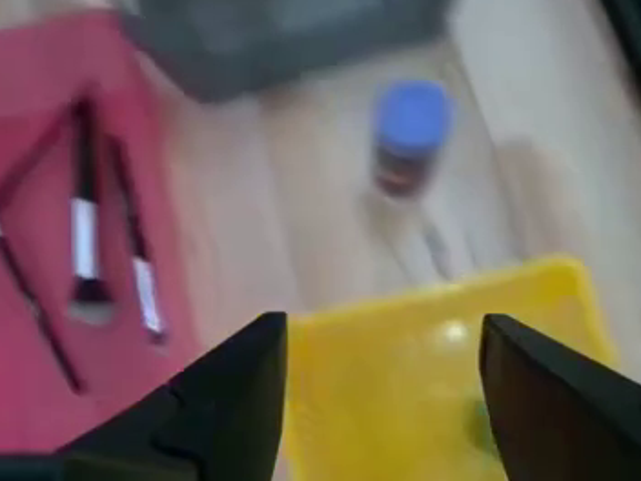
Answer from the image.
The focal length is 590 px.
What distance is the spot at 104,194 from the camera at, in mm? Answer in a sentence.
The depth is 359 millimetres.
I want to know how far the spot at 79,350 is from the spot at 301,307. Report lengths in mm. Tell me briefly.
Roughly 129 millimetres.
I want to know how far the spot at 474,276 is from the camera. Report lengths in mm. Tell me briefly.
335 millimetres, roughly.
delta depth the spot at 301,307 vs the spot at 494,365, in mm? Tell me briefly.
by 244 millimetres
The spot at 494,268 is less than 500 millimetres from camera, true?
yes
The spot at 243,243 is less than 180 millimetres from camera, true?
no
